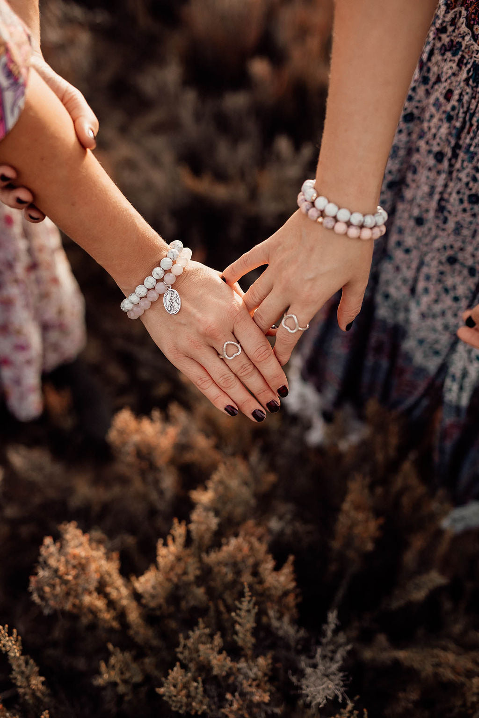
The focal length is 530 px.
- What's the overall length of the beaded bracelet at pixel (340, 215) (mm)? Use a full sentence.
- Judging from the image, the beaded bracelet at pixel (340, 215) is about 69 mm long.
